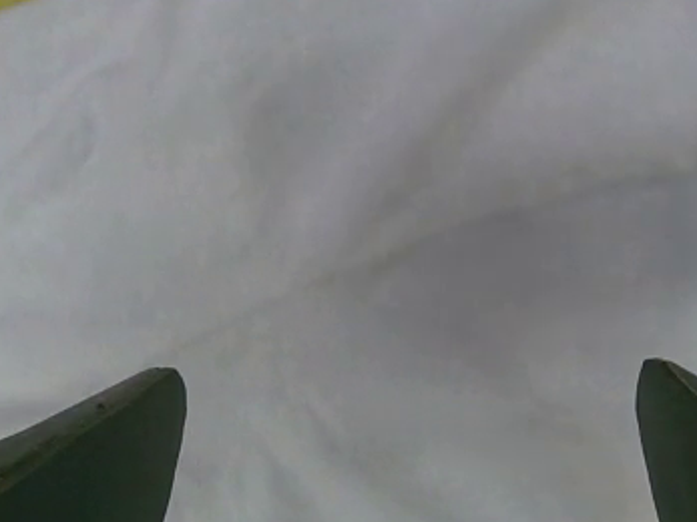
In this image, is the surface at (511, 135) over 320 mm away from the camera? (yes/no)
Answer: no
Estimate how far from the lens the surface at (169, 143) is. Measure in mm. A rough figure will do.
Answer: around 217 mm
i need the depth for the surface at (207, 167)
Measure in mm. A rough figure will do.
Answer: around 216 mm
